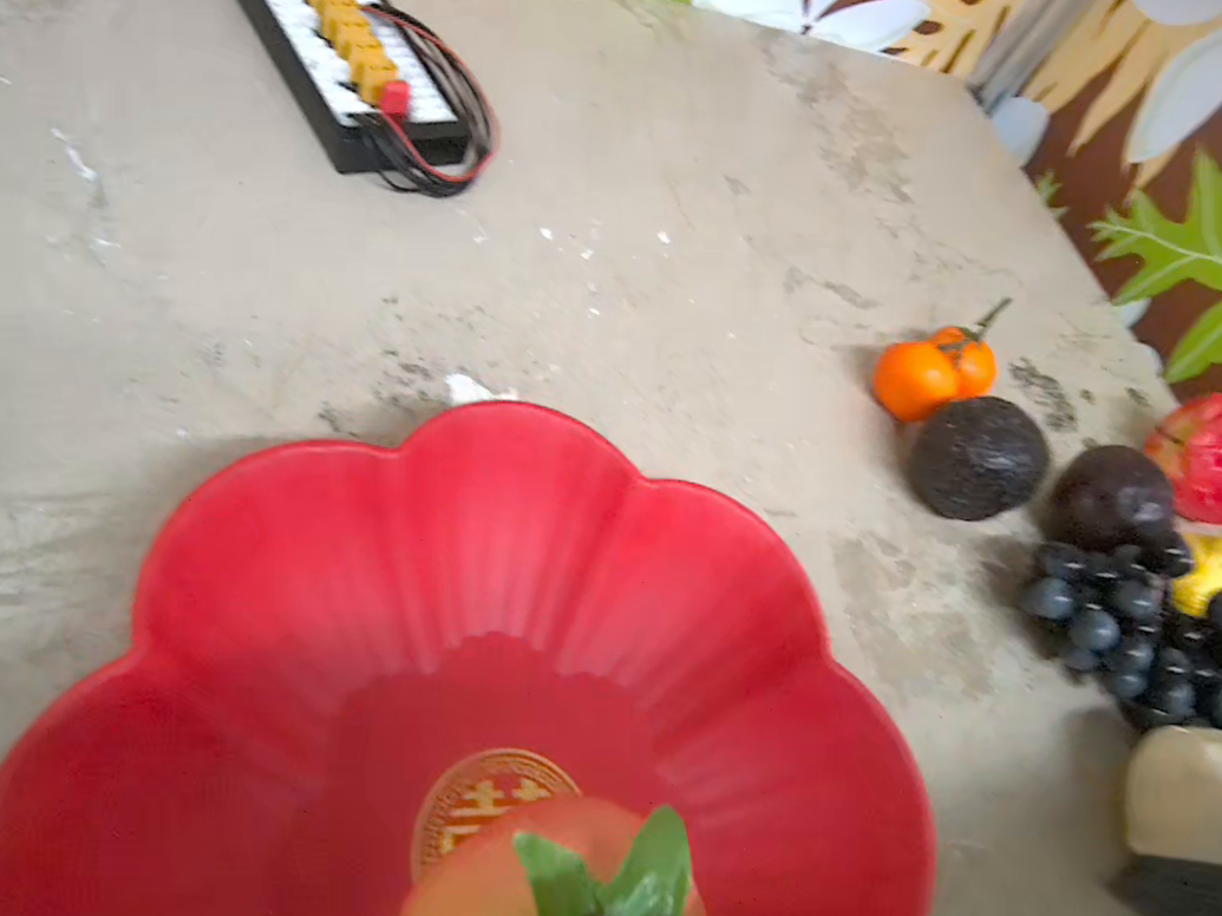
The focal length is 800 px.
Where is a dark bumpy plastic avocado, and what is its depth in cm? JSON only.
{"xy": [980, 450], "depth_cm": 37.5}
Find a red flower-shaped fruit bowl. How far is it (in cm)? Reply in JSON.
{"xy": [453, 627], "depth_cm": 27.5}
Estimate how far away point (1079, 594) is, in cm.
37.8
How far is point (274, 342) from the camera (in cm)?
30.7
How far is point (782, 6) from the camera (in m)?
0.649
